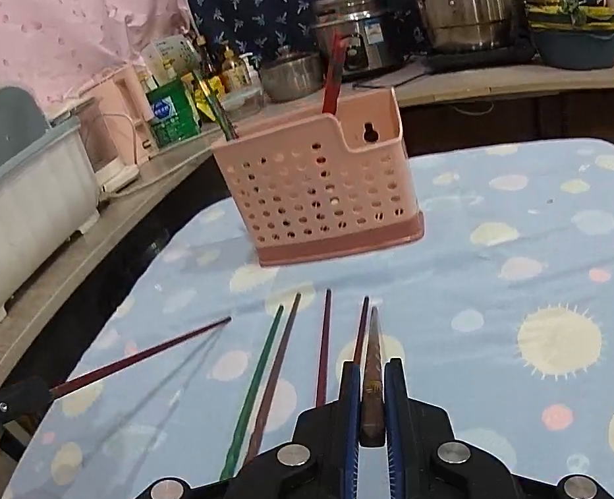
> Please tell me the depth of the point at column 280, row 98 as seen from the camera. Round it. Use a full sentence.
Looking through the camera, the point at column 280, row 98 is about 44 inches away.
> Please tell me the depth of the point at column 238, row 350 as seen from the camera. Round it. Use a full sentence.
Looking through the camera, the point at column 238, row 350 is about 14 inches away.
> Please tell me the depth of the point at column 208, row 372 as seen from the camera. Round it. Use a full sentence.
Looking through the camera, the point at column 208, row 372 is about 13 inches away.
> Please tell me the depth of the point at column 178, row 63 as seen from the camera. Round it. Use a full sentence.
Looking through the camera, the point at column 178, row 63 is about 51 inches away.
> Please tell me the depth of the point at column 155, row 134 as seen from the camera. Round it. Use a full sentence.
Looking through the camera, the point at column 155, row 134 is about 40 inches away.
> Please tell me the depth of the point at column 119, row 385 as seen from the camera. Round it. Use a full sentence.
Looking through the camera, the point at column 119, row 385 is about 14 inches away.
